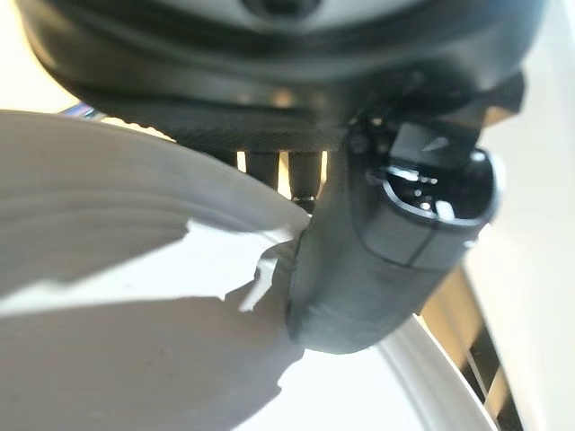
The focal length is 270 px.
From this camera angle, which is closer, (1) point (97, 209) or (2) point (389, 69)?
(2) point (389, 69)

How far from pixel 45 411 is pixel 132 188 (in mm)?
64

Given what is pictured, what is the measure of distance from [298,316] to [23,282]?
0.256 feet

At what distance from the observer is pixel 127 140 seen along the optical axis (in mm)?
79

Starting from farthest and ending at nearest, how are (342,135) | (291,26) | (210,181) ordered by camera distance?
(210,181) > (342,135) > (291,26)

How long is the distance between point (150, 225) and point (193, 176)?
0.075ft

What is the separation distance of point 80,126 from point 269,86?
0.061 meters

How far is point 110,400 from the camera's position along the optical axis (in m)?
0.076

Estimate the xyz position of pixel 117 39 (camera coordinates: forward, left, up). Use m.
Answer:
(0.045, 0.030, 0.031)

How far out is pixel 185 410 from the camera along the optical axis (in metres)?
0.083

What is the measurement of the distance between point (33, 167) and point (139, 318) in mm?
52

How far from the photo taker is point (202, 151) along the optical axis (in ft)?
0.285

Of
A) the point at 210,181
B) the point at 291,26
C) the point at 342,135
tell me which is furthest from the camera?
the point at 210,181

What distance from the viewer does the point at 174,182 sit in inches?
3.44

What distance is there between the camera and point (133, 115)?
6.0cm

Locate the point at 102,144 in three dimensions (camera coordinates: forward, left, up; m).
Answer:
(0.078, 0.056, 0.024)

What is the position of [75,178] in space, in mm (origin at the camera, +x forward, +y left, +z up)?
(80, 66, 14)

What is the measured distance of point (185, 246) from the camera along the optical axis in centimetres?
9.6

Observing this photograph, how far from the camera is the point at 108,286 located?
86 millimetres

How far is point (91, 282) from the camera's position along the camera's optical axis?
0.084 metres

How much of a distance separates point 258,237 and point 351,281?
4.9 centimetres

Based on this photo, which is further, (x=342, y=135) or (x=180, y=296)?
(x=180, y=296)
